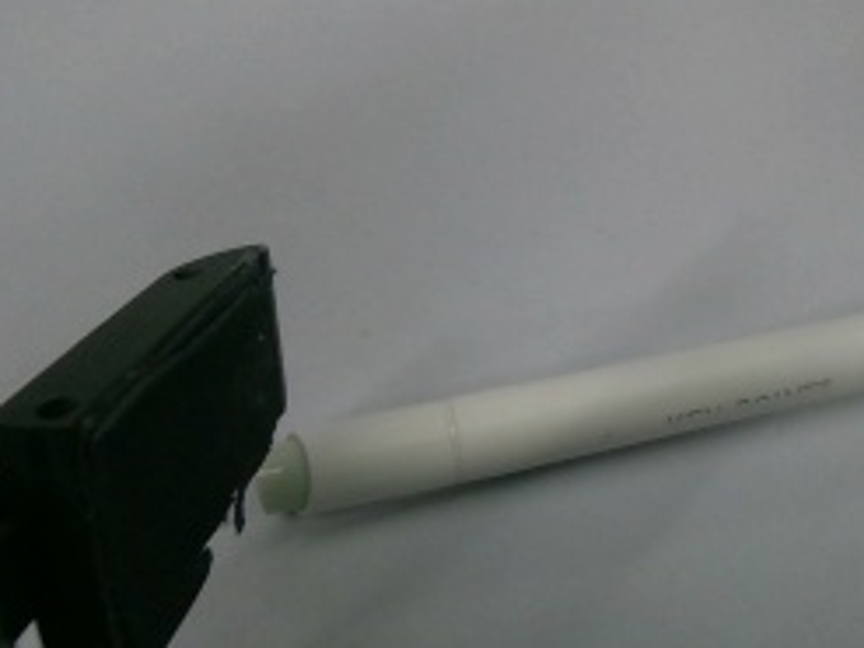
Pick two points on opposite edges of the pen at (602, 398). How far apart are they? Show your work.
Real size ≈ 1.3 cm
Edges: (596, 369), (614, 451)
Size in the image = √((614 - 596)² + (451 - 369)²) = 84 px
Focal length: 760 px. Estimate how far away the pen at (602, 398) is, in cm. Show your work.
Depth = focal length × real size / size in the image = 760 × 1.3 / 84 = 11.8 cm
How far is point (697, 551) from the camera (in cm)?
11.7
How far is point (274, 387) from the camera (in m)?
0.089
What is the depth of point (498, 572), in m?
0.114
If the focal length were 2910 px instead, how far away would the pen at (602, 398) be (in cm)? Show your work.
Depth = focal length × real size / size in the image = 2910 × 1.3 / 84 = 45.0 cm
